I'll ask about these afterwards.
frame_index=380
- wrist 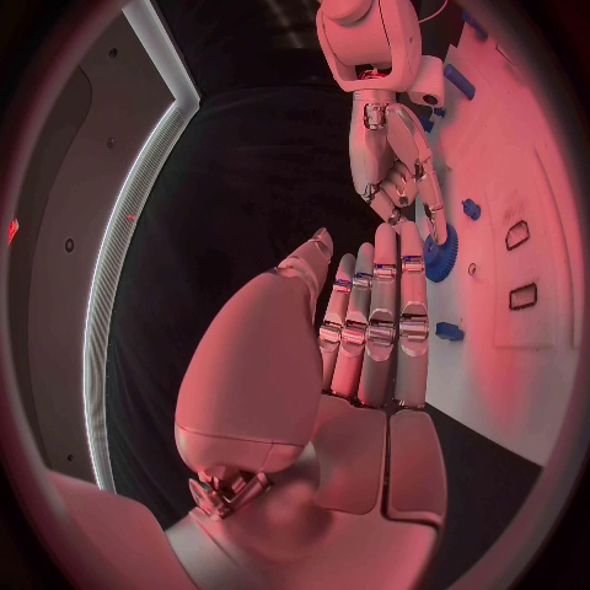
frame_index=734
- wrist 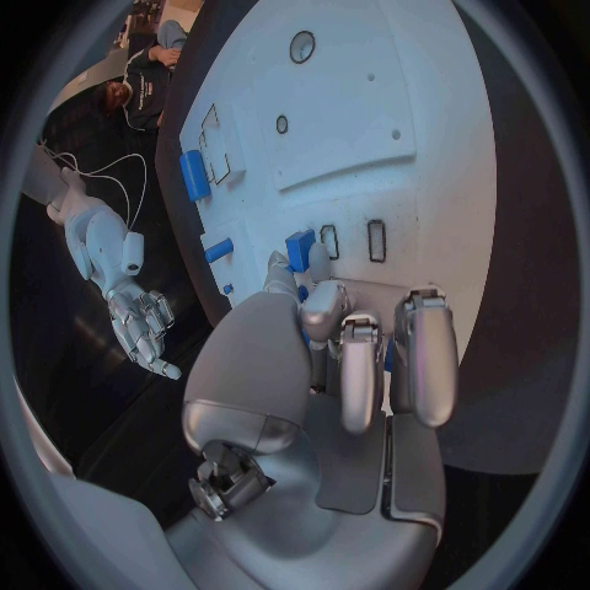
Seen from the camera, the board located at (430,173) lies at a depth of 6 centimetres.
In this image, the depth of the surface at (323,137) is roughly 9 centimetres.
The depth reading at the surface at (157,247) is 71 centimetres.
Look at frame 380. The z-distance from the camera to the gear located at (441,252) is 15 centimetres.
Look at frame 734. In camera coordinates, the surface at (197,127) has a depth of 16 centimetres.
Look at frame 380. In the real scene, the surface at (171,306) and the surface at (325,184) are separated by 82 centimetres, point to point.
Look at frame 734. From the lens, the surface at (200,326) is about 103 centimetres away.
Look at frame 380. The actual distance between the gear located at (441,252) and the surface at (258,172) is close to 73 centimetres.
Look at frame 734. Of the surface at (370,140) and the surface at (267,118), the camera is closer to the surface at (370,140).
